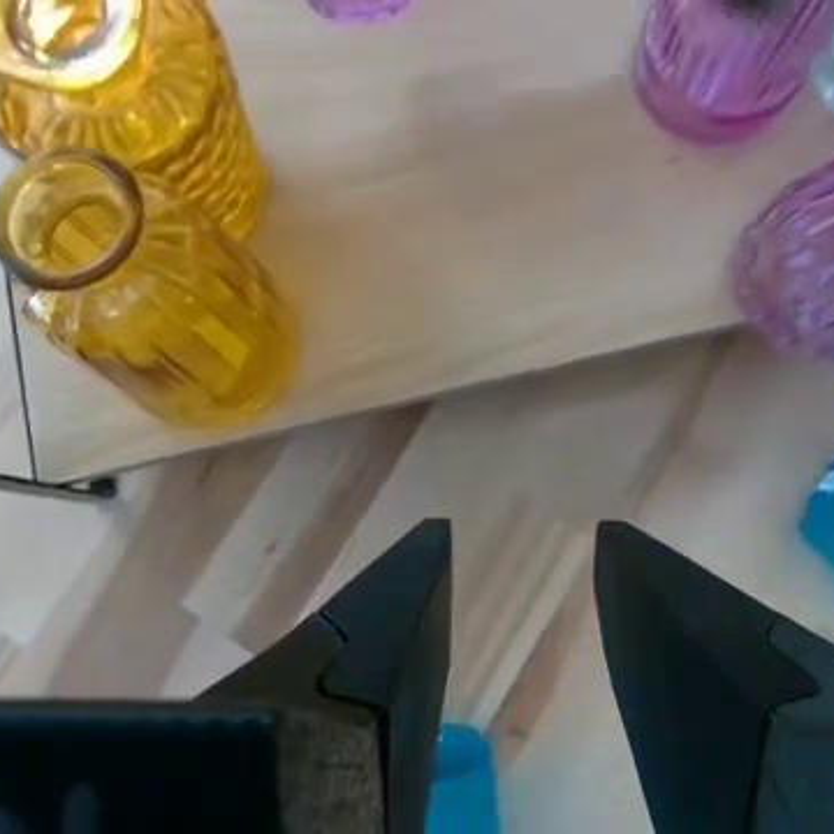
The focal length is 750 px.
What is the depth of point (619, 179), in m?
0.294
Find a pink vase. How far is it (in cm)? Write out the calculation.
Location: (726, 54)
Edge pixels: (635, 71), (807, 71)
Size in pixels = 807 − 635 = 172 px
True size ≈ 6.2 cm
Distance from the camera = focal length × true size / size in pixels = 750 × 6.2 / 172 = 27.0 cm
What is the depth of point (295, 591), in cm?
31.0
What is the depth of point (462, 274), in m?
0.287
